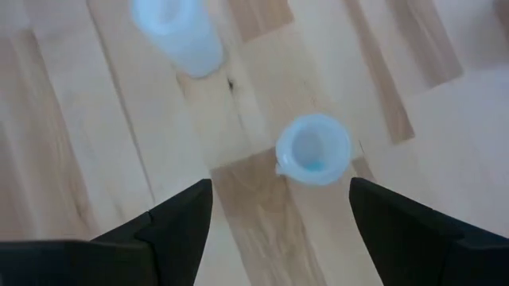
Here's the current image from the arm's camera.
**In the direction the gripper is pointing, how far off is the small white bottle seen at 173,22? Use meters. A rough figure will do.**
About 0.03 meters, forward only.

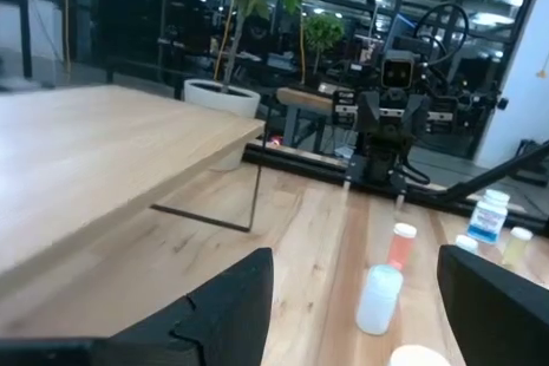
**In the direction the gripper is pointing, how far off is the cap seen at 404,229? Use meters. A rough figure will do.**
About 0.33 meters, forward only.

